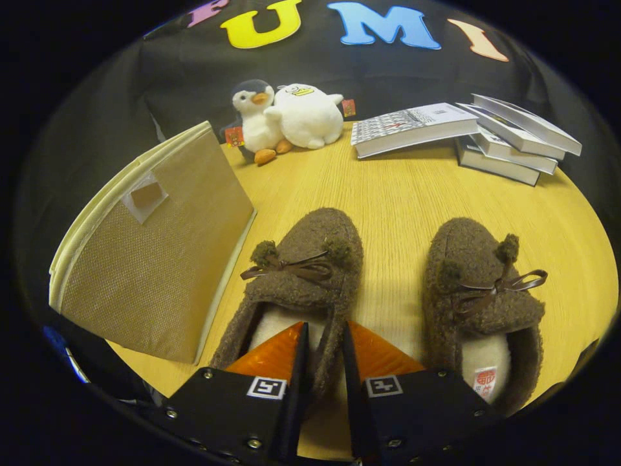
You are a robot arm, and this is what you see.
Which is the far one, the plush penguin at pixel (258, 120) or the storage box at pixel (154, 259)?
plush penguin
Find the depth of the wooden table at pixel (397, 194). (in cm) Just the number.
28.6
depth from camera for the white plush toy at pixel (310, 116)
(in cm) Just the number.
38.7
Tell me how far into the scene pixel (442, 132) sits, measured from the camera. (in cm) Just the number.
27.5
Can you tell how far pixel (170, 288) is from the camera in cm? Just the number.
16.0
What depth would a depth sensor at the camera report for pixel (277, 239) in cm? Just the number.
28.6
